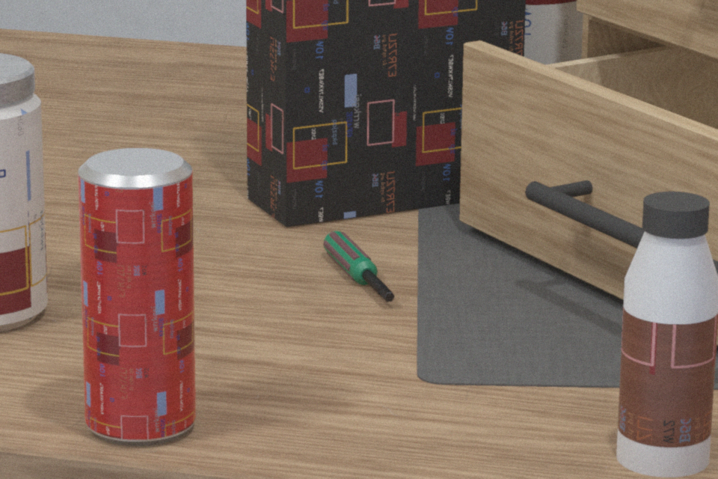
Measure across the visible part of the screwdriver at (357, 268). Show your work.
True span ≈ 1.6 cm
Edges: (350, 277), (369, 257)
Span in pixels = √((369 - 350)² + (277 - 257)²) = 28 px
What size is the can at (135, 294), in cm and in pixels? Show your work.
True span ≈ 14.0 cm
Edges: (134, 148), (138, 445)
Span in pixels = √((138 - 134)² + (445 - 148)²) = 297 px
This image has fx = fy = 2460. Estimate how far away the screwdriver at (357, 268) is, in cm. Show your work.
Distance from the camera = focal length · true span / span in pixels = 2460 · 1.6 / 28 = 140.6 cm
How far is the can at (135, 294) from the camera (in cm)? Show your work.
Distance from the camera = focal length · true span / span in pixels = 2460 · 14.0 / 297 = 116.0 cm
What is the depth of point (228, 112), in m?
1.72
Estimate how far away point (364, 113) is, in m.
1.47
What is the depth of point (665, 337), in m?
1.12
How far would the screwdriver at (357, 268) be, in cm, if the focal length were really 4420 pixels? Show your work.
Distance from the camera = focal length · true span / span in pixels = 4420 · 1.6 / 28 = 252.6 cm
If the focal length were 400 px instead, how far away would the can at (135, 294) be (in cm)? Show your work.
Distance from the camera = focal length · true span / span in pixels = 400 · 14.0 / 297 = 18.9 cm
